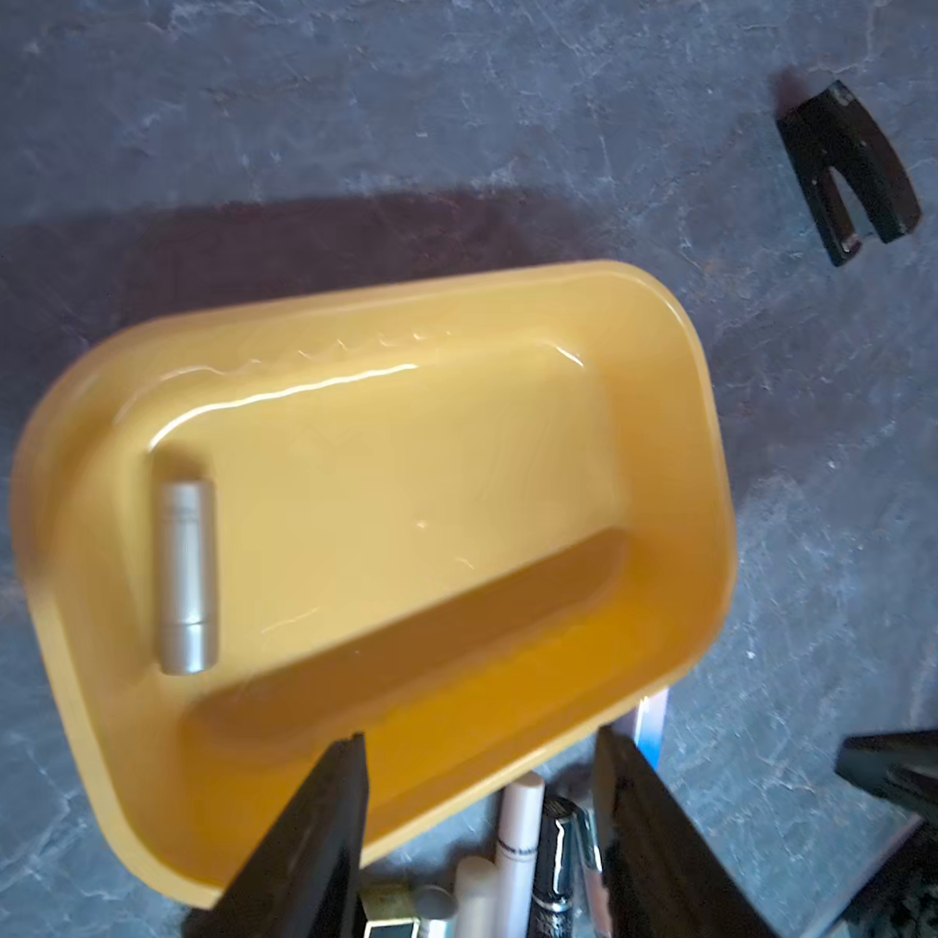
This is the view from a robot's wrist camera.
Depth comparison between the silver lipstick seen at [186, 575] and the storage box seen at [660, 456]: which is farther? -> My answer is the storage box.
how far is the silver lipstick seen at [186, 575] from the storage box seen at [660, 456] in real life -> Roughly 8.3 inches.
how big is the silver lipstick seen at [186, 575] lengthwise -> 2.6 inches, roughly.
